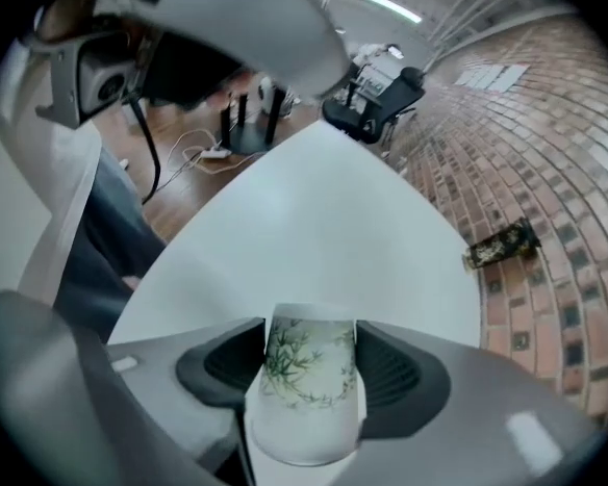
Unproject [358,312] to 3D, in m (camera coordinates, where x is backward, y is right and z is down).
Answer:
(-0.166, 0.062, 0.080)

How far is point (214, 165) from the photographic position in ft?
3.539

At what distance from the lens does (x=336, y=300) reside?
0.164m

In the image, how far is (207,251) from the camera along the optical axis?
0.469ft

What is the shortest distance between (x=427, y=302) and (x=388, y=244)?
120 mm

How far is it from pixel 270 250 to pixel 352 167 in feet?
0.734

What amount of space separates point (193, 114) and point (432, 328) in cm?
232.0

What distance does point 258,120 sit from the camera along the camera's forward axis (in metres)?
1.412

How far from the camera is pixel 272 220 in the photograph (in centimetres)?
17.8

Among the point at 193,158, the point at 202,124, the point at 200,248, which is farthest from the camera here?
the point at 202,124

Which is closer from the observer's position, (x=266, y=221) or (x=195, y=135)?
(x=266, y=221)

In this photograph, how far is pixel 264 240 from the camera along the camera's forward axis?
0.544 feet

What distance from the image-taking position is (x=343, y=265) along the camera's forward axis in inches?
7.22

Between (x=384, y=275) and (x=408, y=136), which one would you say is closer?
(x=384, y=275)

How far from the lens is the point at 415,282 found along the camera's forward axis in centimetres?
21.3

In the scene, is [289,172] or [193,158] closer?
[289,172]

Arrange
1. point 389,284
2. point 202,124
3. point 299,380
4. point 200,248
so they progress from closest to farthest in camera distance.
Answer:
point 299,380, point 200,248, point 389,284, point 202,124

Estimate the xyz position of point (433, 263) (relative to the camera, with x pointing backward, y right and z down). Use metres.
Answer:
(-0.247, 0.248, 0.040)

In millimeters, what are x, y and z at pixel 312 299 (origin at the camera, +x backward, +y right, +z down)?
(-157, 9, 58)

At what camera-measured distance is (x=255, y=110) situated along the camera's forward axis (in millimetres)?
1467

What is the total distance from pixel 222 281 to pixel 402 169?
1.704 m

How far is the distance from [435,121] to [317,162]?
1805mm

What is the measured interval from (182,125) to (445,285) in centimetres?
215.9
